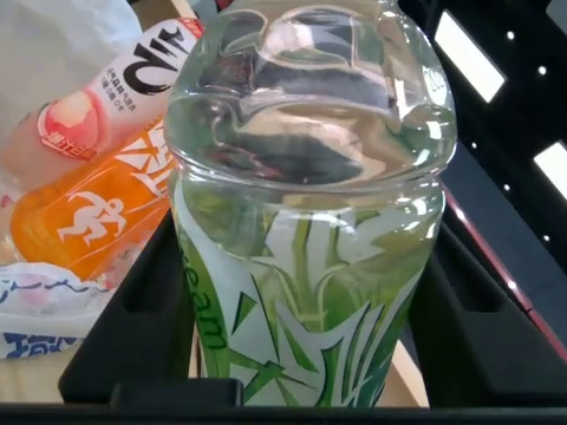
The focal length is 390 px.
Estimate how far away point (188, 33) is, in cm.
26.2
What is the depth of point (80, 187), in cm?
22.0
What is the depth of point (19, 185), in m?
0.27
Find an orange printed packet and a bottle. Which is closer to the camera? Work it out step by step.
Orange printed packet: at (95, 213), depth ≈ 21.8 cm
Bottle: at (67, 131), depth ≈ 27.1 cm
Depths: 21.8 < 27.1
Answer: orange printed packet
